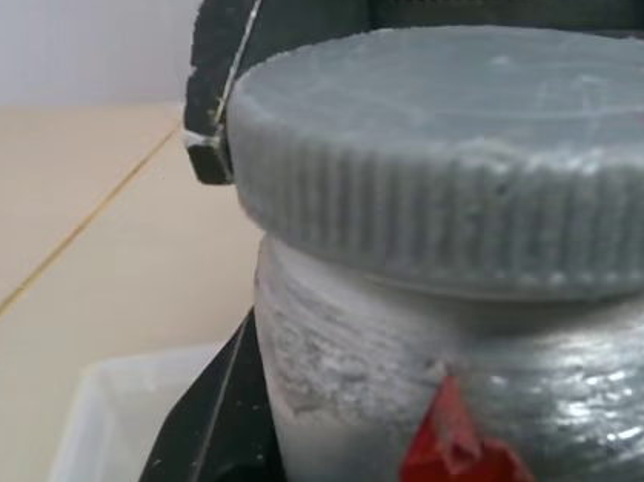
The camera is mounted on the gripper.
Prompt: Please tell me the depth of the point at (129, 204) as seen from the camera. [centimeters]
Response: 46.1 cm.

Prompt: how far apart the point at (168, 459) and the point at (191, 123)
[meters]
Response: 0.034 m.

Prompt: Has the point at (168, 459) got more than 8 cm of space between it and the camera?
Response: No.

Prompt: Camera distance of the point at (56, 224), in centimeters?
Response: 43.9 cm.

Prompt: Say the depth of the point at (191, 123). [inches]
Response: 2.4 in.

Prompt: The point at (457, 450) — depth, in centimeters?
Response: 5.4 cm.

